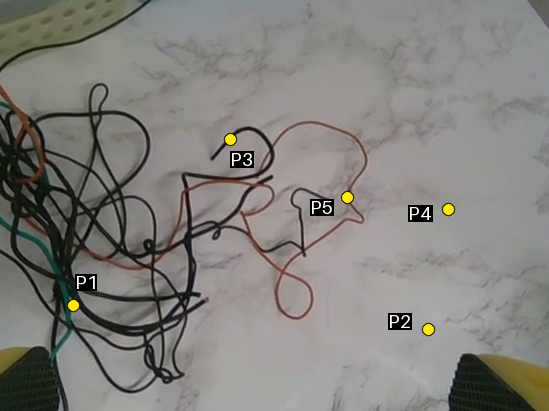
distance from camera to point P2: 0.374 m
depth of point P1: 0.288 m
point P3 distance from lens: 0.349 m
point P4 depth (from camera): 0.421 m
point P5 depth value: 0.387 m
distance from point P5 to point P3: 0.101 m
